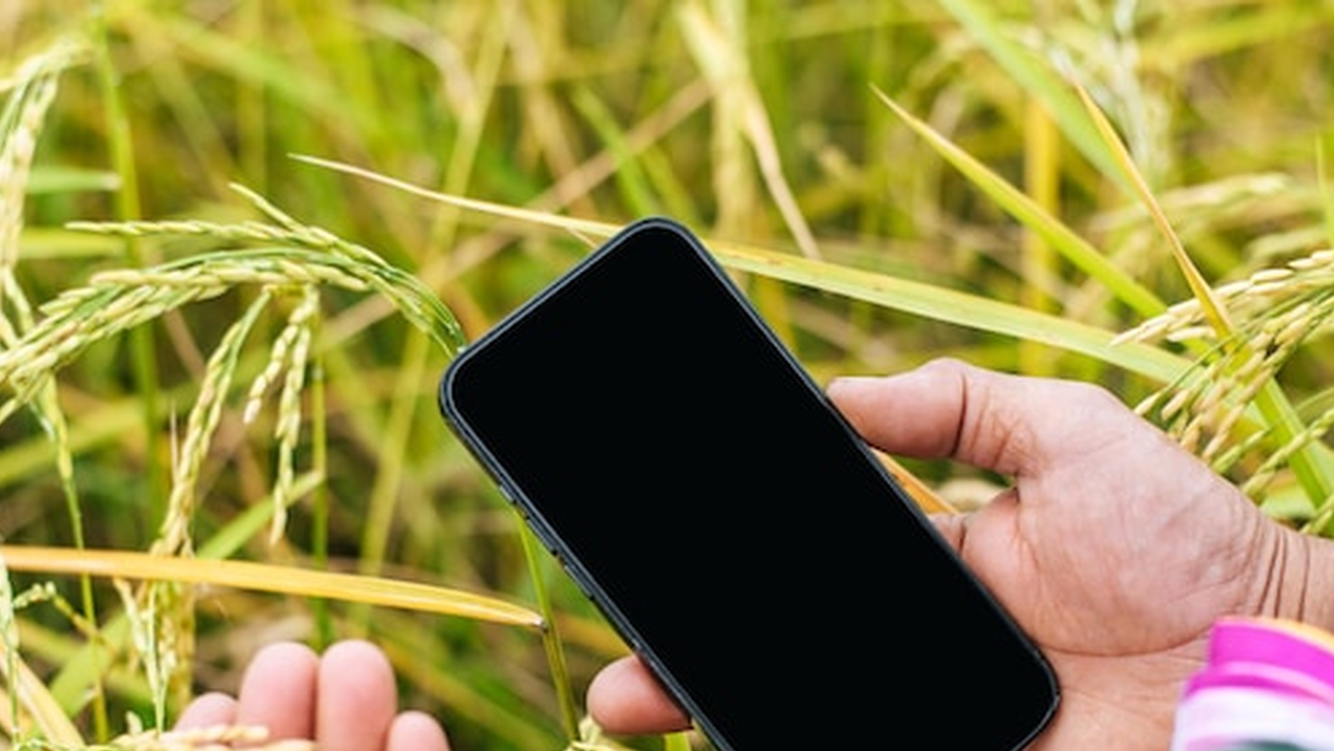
### What's the as-the-crow-flies distance from the blade of grass at (x=853, y=286) to the smartphone at (x=749, y=547)? Reply in plain English.
Roughly 6.3 centimeters in a straight line.

### Find the depth of the blade of grass at (x=853, y=286). Reply in plain English.
54.9 centimeters, roughly.

### What's the distance from my viewpoint to the smartphone at (x=749, y=547)? Reply in plain English.
Approximately 55.4 centimeters.

